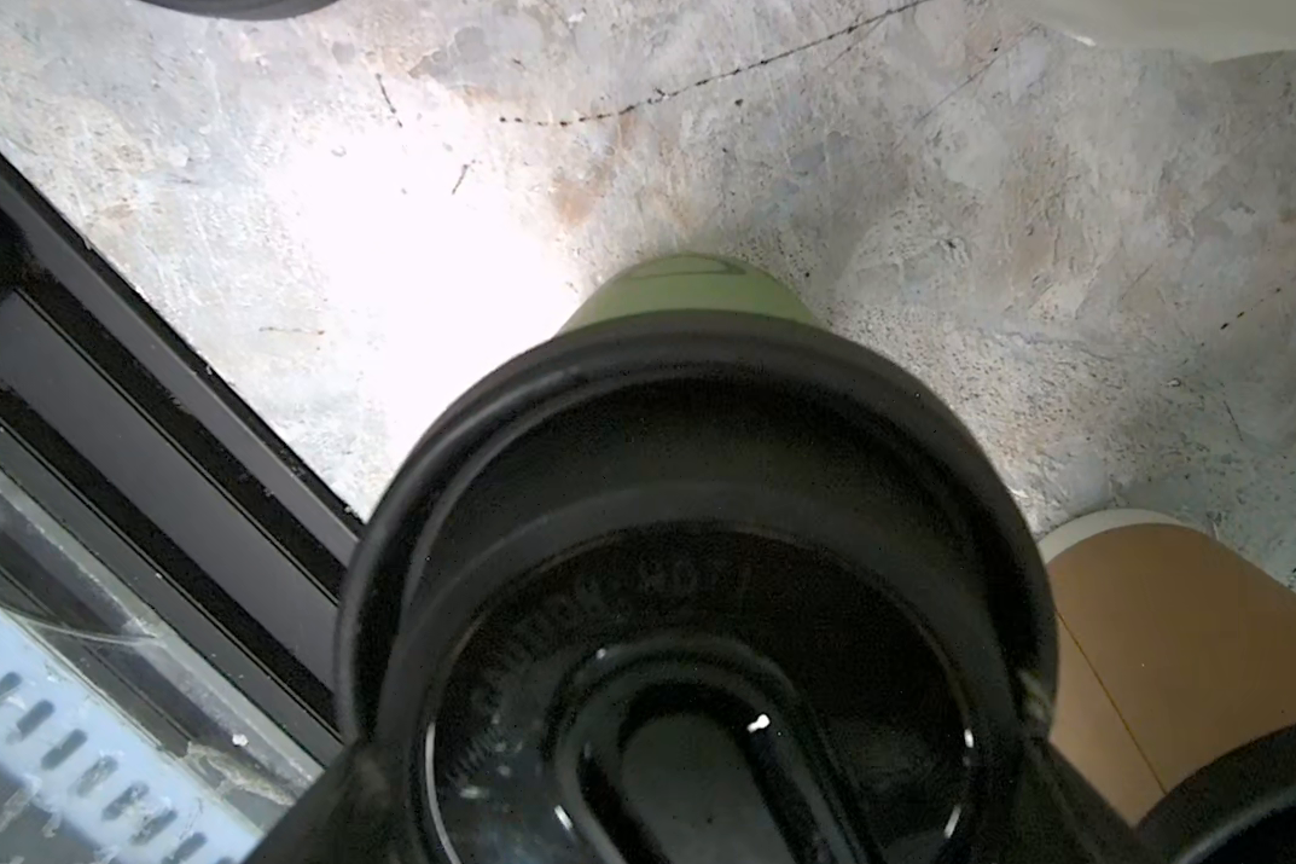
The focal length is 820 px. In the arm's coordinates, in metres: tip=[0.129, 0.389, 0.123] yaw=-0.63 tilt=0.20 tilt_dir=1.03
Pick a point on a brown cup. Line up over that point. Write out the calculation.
Brown cup: pixel (1180, 649)
Spot straight below the gripper: (690, 404)
Error right in the image ≈ 0.097 m
Error up in the image ≈ -0.030 m
Image right, in the arm's axes = (cos(yaw), sin(yaw)) = (cos(-0.63), sin(-0.63)) = (0.808, -0.589)
Image up, in the arm's axes = (-sin(yaw), cos(yaw)) = (0.589, 0.808)
Move = error right × image right + error up × image up = 0.097 × (0.808, -0.589) + (-0.030) × (0.589, 0.808) = (0.061, -0.081) m
Goal = tip + move = (0.129, 0.389) + (0.061, -0.081) = (0.190, 0.308) m
Distance to move = √(0.061² + (-0.081)²) = 0.101 m
Lined up before the move (within 0.02 m)? 0.101 ≥ 0.02, so no
